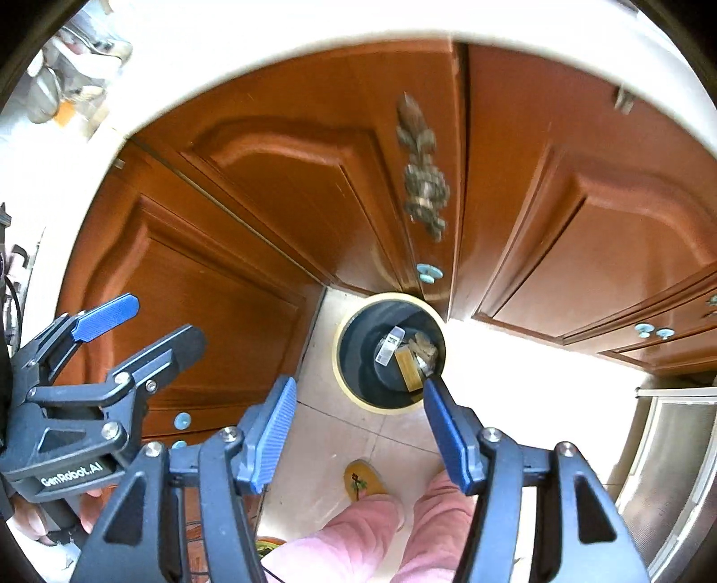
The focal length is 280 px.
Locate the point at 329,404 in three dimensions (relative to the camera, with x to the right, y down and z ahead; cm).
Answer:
(-8.7, 28.2, 76.1)

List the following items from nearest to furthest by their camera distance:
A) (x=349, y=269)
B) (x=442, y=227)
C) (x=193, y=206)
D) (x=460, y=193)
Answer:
(x=460, y=193) → (x=442, y=227) → (x=193, y=206) → (x=349, y=269)

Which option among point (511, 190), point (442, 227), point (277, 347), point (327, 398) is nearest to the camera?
point (511, 190)

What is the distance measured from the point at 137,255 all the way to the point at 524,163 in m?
0.420

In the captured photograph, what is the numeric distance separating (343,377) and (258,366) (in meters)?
0.212

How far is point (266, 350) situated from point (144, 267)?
37.5 cm

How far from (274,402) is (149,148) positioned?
33.5 cm

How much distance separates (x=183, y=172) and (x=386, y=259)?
1.053ft

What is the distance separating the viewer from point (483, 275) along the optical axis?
13.81 inches

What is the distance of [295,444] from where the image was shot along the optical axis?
2.495ft

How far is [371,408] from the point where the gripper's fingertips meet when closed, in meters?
0.408

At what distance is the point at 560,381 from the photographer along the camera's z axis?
0.588 metres

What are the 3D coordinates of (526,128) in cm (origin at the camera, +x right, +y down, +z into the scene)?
(9.2, -9.9, 10.6)

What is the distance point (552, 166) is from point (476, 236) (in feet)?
0.425

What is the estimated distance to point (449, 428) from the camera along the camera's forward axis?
8.1 centimetres

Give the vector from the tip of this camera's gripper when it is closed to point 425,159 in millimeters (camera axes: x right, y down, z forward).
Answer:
(42, -134, 30)

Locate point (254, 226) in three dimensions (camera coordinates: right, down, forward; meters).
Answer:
(-0.184, -0.141, 0.441)

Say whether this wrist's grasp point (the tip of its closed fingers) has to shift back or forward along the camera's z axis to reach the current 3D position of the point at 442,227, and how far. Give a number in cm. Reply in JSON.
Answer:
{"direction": "forward", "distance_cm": 10.2}

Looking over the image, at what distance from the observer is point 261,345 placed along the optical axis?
0.597m

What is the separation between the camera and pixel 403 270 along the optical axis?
421 millimetres

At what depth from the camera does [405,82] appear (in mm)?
102

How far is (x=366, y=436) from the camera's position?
2.343 ft

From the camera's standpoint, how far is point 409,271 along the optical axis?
0.409 m

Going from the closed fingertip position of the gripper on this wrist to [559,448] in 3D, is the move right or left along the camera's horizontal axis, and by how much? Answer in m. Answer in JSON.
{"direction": "right", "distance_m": 0.062}

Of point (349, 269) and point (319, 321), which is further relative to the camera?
point (319, 321)

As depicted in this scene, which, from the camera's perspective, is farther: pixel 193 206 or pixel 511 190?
pixel 193 206

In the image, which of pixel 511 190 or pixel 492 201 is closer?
pixel 511 190
